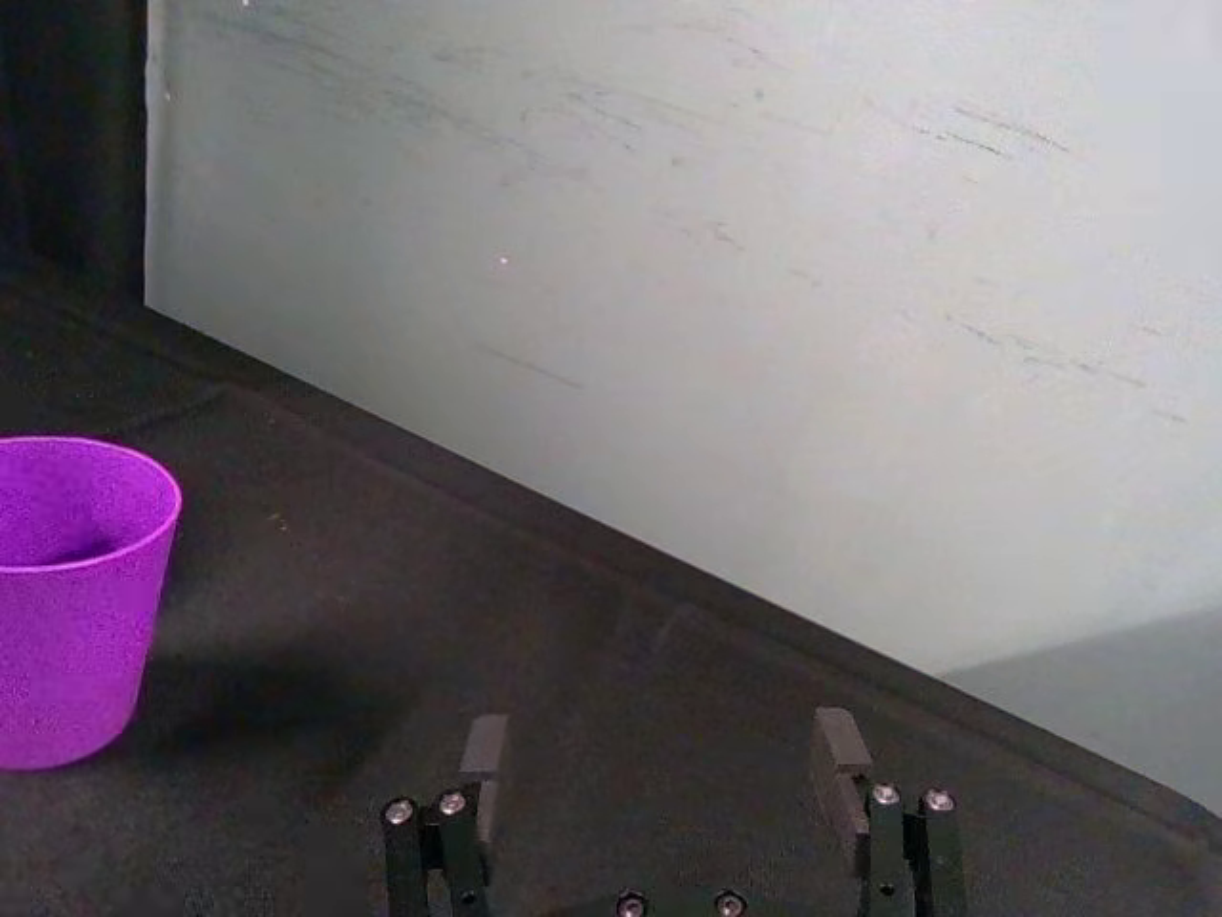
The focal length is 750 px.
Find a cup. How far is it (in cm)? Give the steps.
Position in the image: (90, 507)
Edge pixels: (90, 440), (90, 753)
Span in the image = 753 − 440 = 313 px
Actual span ≈ 9.5 cm
Distance from the camera = focal length × actual span ÷ span in the image = 750 × 9.5 ÷ 313 = 22.8 cm
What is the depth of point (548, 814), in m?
0.268
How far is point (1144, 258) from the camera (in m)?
0.559
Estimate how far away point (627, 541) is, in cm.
42.8
